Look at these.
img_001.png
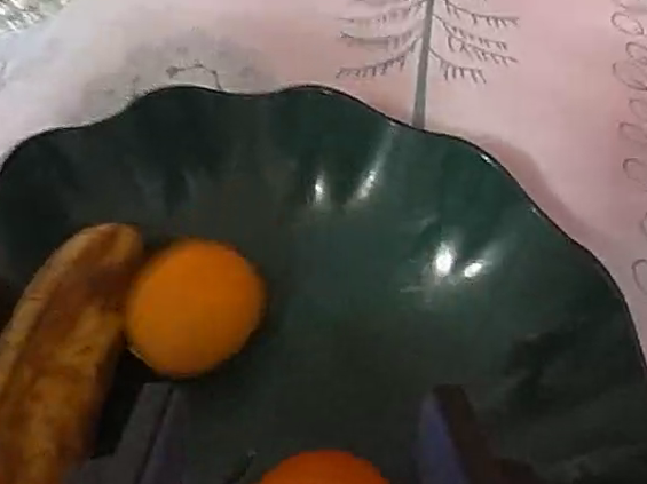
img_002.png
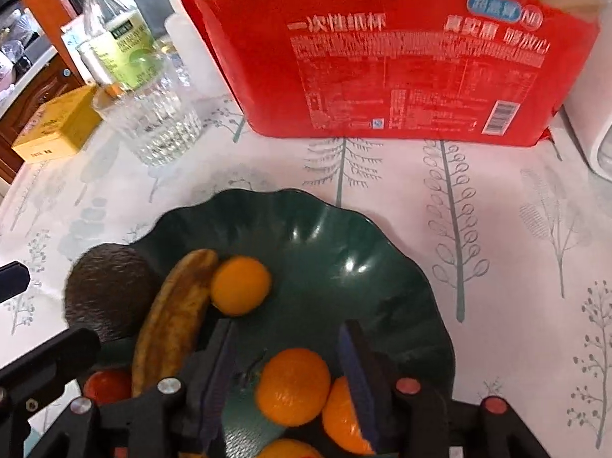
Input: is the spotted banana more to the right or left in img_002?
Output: left
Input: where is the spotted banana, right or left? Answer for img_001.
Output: left
